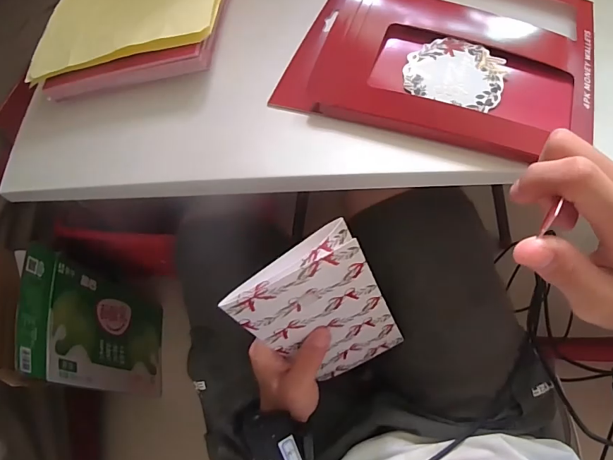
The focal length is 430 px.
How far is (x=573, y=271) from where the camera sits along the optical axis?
142 millimetres

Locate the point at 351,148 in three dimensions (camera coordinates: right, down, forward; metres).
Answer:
(0.029, -0.053, 0.282)

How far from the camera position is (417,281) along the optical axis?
0.347 m

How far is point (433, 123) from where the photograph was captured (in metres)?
0.270

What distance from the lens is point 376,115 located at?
0.932 ft

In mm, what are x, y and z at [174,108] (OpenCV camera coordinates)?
(-112, -94, 334)

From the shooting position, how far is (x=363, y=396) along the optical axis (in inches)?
16.08

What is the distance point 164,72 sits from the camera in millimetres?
322

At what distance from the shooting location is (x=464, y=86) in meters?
0.267

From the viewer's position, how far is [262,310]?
251mm

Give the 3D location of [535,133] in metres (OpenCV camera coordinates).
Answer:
(0.148, -0.064, 0.250)

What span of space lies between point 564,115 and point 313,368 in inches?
9.84

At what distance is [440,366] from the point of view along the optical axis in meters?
0.341
